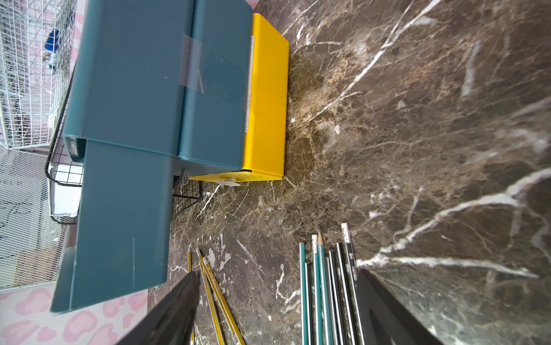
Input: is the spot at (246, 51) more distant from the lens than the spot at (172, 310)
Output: Yes.
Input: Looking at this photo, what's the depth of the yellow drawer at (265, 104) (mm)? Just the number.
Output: 260
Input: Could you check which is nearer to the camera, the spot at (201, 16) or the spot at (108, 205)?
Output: spot at (108, 205)
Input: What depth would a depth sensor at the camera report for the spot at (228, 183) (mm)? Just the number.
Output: 360
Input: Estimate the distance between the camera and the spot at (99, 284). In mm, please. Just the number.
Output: 139
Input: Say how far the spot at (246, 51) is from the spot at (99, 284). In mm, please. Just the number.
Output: 261
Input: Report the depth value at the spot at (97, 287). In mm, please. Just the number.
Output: 138
